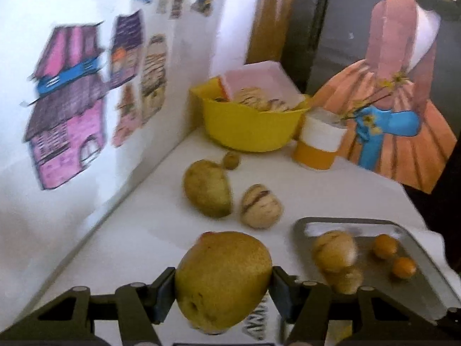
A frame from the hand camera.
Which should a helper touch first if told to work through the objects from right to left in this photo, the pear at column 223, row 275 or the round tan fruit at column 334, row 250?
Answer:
the round tan fruit
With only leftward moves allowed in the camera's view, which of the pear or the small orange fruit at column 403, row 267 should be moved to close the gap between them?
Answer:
the small orange fruit
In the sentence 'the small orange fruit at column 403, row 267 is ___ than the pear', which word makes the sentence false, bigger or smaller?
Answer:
bigger
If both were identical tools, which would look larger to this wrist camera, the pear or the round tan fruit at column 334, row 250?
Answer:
the pear
